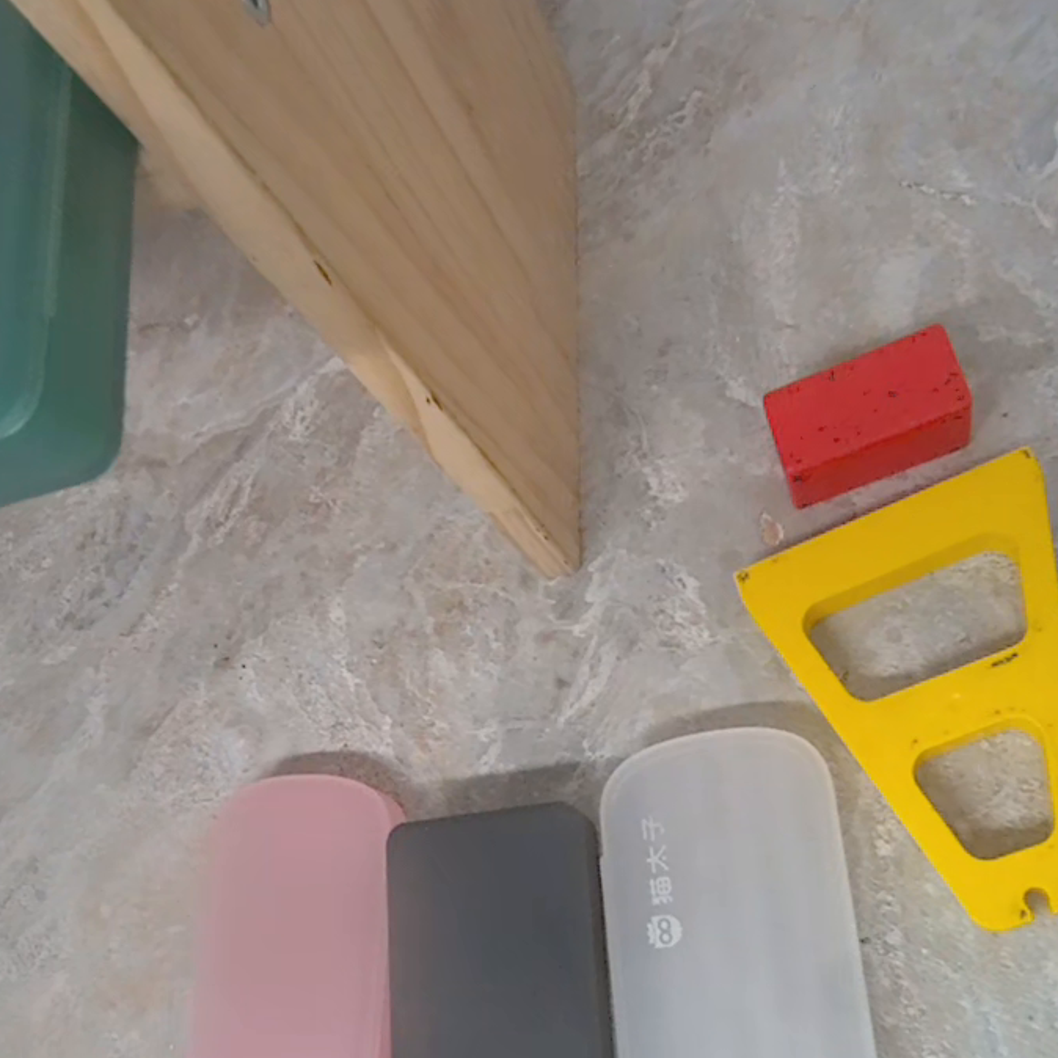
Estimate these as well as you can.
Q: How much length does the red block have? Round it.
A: about 6 cm
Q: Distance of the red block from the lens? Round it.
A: about 33 cm
